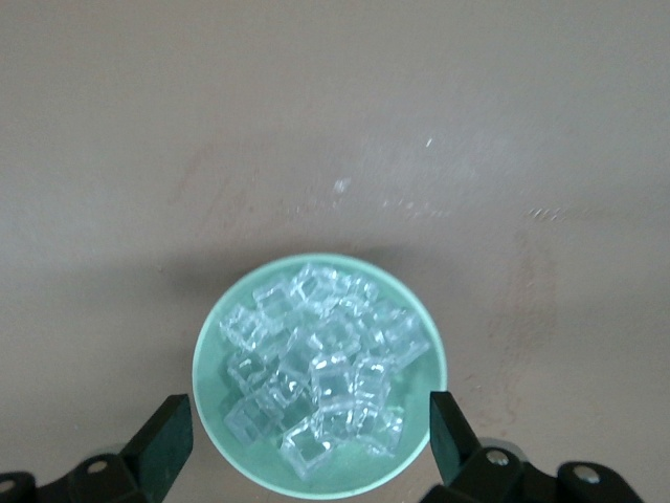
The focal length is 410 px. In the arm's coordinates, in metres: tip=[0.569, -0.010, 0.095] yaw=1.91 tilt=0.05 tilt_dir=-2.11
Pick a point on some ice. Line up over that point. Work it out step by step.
Ice: at (300, 450)
Where the gripper would land: (320, 351)
Gap right in the image ≈ -0.011 m
Gap up in the image ≈ -0.056 m
Image right, in the arm's axes = (cos(yaw), sin(yaw)) = (cos(1.91), sin(1.91)) = (-0.333, 0.943)
Image up, in the arm's axes = (-sin(yaw), cos(yaw)) = (-0.943, -0.333)
Move = gap right × image right + gap up × image up = -0.011 × (-0.333, 0.943) + (-0.056) × (-0.943, -0.333) = (0.056, 0.008) m
Goal = tip + move = (0.569, -0.010) + (0.056, 0.008) = (0.625, -0.002) m
Length of the move = √(0.056² + 0.008²) = 0.057 m
Lined up to begin with (within 0.02 m)? 0.057 ≥ 0.02, so no
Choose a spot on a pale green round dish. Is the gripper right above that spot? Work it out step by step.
Pale green round dish: at (352, 474)
Where the gripper would land: (320, 351)
Gap right in the image ≈ 0.017 m
Gap up in the image ≈ -0.069 m
Image right, in the arm's axes = (cos(yaw), sin(yaw)) = (cos(1.91), sin(1.91)) = (-0.333, 0.943)
Image up, in the arm's axes = (-sin(yaw), cos(yaw)) = (-0.943, -0.333)
Move = gap right × image right + gap up × image up = 0.017 × (-0.333, 0.943) + (-0.069) × (-0.943, -0.333) = (0.059, 0.039) m
Goal = tip + move = (0.569, -0.010) + (0.059, 0.039) = (0.628, 0.029) m
Length of the move = √(0.059² + 0.039²) = 0.071 m
Lined up (within 0.02 m)? 0.071 ≥ 0.02, so no
